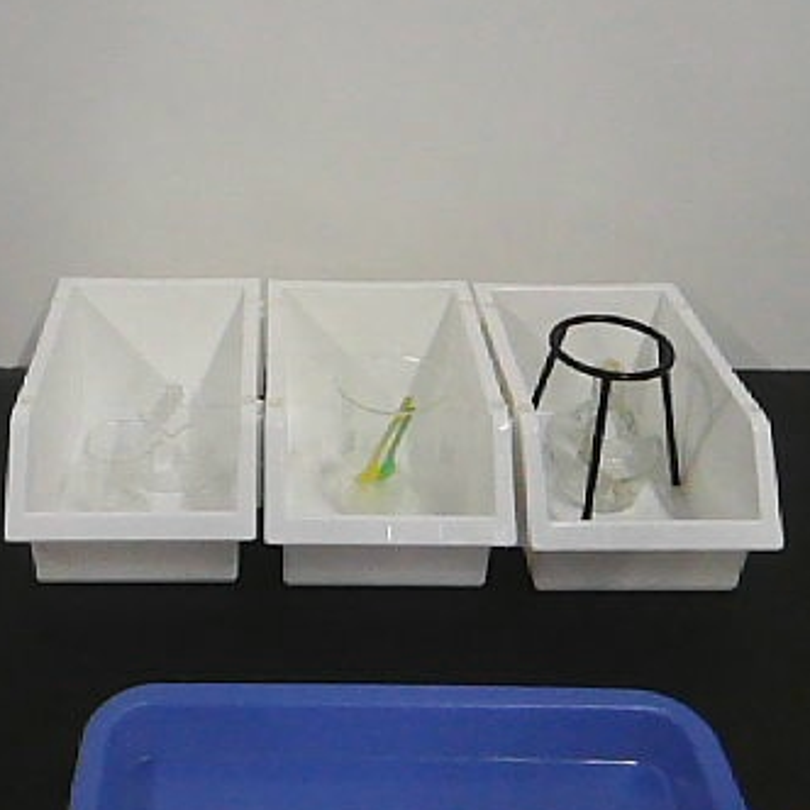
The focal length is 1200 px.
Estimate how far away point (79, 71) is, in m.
0.909
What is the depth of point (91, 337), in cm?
92.7
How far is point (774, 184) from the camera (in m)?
0.957
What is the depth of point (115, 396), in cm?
94.7
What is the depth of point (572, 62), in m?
0.904
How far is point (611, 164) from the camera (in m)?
0.939
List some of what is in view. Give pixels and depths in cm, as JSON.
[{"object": "glassware in left bin", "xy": [132, 462], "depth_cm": 86.3}, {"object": "glass alcohol burner", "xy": [625, 476], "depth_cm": 85.7}, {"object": "black metal tripod stand", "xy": [557, 337], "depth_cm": 90.6}, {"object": "green plastic spatula", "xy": [386, 462], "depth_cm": 83.7}, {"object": "glass beaker in middle bin", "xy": [381, 403], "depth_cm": 92.7}]
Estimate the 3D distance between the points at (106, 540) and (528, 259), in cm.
42.2
